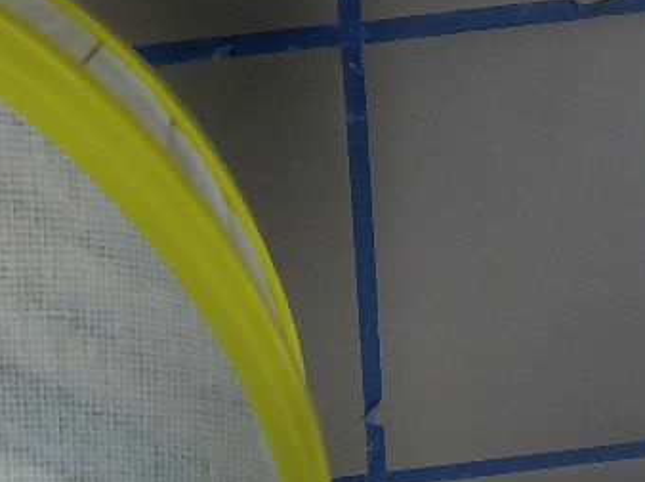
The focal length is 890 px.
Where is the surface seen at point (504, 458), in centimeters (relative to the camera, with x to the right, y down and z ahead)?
(9.8, 11.8, 49.0)

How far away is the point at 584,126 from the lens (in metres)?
0.44

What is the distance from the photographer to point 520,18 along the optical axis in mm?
418

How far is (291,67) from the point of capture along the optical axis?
1.349ft

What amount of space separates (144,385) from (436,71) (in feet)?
0.97

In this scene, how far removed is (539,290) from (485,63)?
120mm

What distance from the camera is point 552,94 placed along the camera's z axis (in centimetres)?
43.1

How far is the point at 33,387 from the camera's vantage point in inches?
6.20

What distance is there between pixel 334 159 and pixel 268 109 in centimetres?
4.0

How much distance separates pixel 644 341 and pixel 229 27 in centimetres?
26.8

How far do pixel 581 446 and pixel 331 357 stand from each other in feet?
0.49

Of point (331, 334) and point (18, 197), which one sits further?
point (331, 334)

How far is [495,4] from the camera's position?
414 mm

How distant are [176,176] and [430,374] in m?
0.37

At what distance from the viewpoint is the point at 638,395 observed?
1.601 feet

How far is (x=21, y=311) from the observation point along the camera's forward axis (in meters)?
0.15

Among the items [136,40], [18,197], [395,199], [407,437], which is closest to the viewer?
[18,197]

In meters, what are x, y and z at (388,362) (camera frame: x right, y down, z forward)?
(0.034, 0.063, 0.464)

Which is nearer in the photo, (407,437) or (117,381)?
(117,381)

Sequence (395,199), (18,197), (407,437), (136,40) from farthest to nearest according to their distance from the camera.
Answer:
(407,437) > (395,199) > (136,40) > (18,197)

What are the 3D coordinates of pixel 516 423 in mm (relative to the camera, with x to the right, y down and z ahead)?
(103, 98, 484)

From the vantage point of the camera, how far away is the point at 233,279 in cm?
12.3

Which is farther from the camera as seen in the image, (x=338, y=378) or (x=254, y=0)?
(x=338, y=378)
